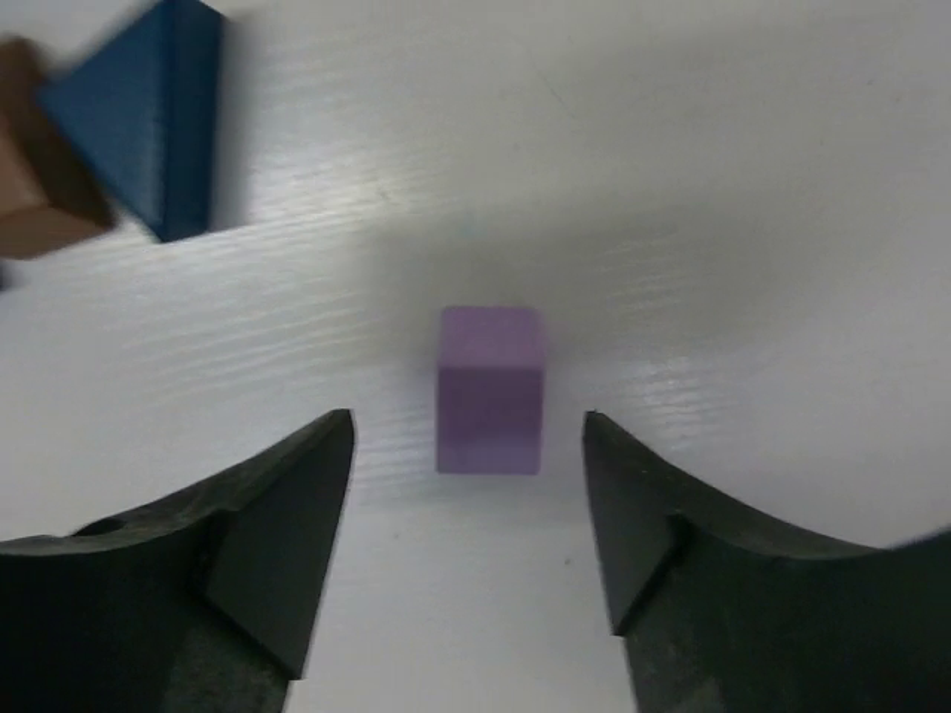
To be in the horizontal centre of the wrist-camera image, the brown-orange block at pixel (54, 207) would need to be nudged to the right.
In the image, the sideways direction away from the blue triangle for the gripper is right.
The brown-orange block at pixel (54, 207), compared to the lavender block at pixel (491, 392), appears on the left side in the image.
